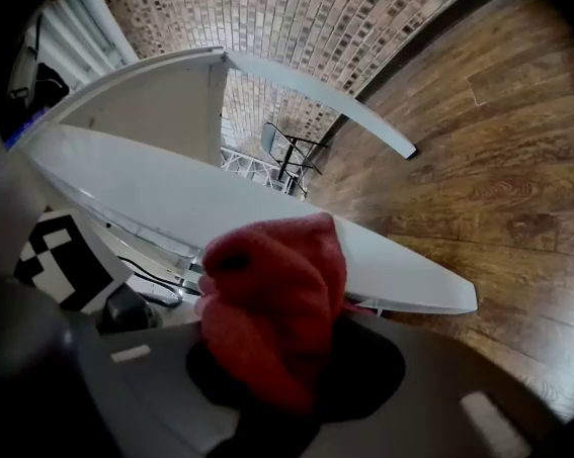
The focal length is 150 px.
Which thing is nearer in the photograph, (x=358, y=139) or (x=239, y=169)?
(x=358, y=139)

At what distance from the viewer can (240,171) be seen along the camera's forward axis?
10.117 ft

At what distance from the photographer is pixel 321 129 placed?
1.489 metres

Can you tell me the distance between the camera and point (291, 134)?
5.849ft

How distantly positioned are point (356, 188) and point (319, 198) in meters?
0.560

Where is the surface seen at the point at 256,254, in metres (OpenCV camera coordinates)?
(-0.013, 0.010, 0.062)

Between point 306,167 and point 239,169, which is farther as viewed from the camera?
point 239,169

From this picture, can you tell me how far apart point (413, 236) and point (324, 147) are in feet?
5.757

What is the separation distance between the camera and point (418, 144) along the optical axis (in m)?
0.385

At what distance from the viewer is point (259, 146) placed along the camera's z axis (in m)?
2.358

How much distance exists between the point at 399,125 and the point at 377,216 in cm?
44.7

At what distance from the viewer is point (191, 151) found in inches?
20.15

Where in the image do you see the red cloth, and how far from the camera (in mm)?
(271, 300), 63 mm

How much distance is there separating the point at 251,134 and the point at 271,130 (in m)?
0.733

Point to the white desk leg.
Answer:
[265,201]

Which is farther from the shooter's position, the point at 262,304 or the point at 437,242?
the point at 437,242

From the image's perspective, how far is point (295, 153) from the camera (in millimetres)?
2155

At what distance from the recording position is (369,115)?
13.99 inches

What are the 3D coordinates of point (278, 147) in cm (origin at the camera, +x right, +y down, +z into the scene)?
(-13.2, -121.3, 211.3)
